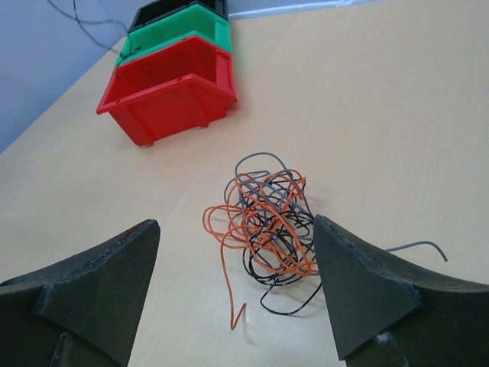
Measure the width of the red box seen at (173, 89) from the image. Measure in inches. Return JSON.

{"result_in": 7.1}

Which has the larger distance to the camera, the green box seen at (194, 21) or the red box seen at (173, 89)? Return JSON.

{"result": "green box"}

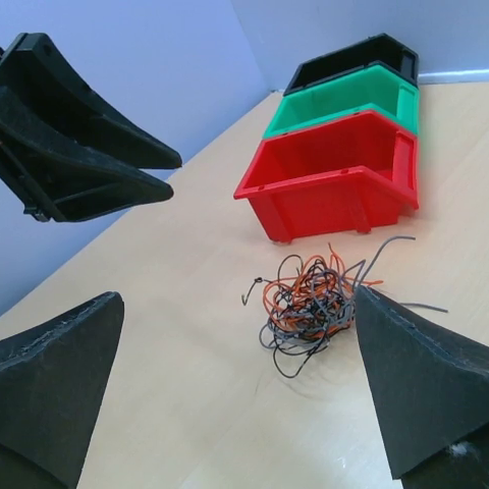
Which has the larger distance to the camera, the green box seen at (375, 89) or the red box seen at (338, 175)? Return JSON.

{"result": "green box"}

